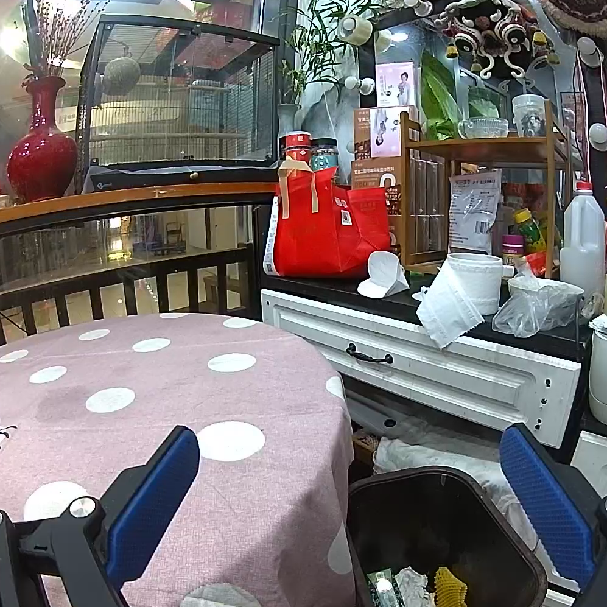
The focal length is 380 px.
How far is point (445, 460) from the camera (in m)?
0.66
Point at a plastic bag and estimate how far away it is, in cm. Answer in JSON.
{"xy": [533, 307], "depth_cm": 46.5}
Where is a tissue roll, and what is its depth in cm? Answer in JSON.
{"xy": [466, 291], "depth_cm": 59.7}
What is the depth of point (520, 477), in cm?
9.4
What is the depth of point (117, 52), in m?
0.68
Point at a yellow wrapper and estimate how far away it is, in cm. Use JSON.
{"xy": [449, 589], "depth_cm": 49.2}
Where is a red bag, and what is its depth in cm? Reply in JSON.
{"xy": [326, 228], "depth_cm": 81.9}
